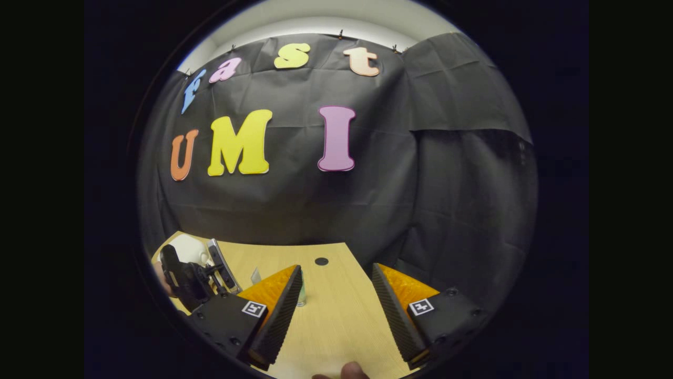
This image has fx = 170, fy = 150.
depth of the spot at pixel <426, 127> (centimetres):
72.0
closer to viewer the spot at pixel <400, 216> vs the spot at pixel <225, 235>:
spot at pixel <225, 235>
the spot at pixel <330, 166> z distance from camera (centimetres):
71.8
the spot at pixel <268, 195> observed depth (centimetres):
70.0
which farther the spot at pixel <220, 228> or the spot at pixel <404, 262>:
spot at pixel <404, 262>
dist the spot at pixel <225, 235> to the spot at pixel <330, 166> (centimetres):
63.6
